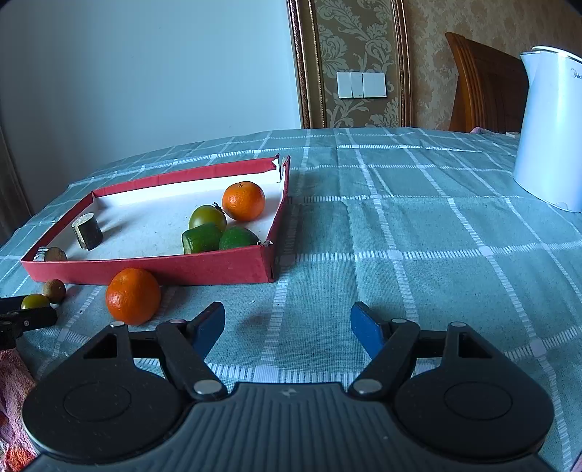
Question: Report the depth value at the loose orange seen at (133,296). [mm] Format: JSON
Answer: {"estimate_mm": 164}

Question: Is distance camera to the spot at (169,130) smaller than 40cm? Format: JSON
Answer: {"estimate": false}

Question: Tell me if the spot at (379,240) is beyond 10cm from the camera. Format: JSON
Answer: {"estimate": true}

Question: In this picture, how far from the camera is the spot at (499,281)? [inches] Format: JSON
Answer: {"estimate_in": 6.6}

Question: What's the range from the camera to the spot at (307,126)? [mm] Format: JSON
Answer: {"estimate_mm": 804}

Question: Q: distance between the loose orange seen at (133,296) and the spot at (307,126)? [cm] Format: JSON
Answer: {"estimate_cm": 77.5}

